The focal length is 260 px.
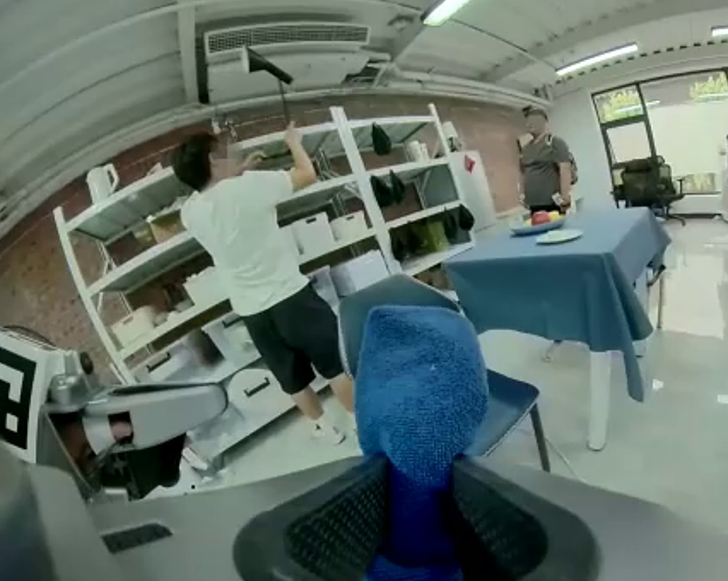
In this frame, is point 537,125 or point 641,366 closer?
point 641,366

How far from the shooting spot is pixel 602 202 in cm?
384.7

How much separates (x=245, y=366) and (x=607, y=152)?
657.4 centimetres

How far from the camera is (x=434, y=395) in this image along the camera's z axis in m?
0.098

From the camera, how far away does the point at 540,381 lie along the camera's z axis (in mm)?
1113

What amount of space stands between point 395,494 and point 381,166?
3000 mm

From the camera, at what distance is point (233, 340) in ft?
5.249

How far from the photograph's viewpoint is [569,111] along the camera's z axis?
3807mm

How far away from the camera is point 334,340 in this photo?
1.255m

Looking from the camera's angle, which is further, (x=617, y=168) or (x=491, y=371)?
(x=617, y=168)

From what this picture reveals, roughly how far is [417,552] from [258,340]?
1.322m

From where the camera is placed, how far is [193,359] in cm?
160.3

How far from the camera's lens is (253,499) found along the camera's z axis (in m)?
0.064

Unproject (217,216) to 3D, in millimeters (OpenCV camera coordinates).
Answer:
(-630, -329, 1078)

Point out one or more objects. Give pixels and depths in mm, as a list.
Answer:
- folded hump (417, 404): 97 mm

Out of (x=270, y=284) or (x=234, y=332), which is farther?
(x=234, y=332)

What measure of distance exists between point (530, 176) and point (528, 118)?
0.577m

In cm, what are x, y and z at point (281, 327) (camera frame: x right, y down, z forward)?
(-39.7, 16.7, 122.1)
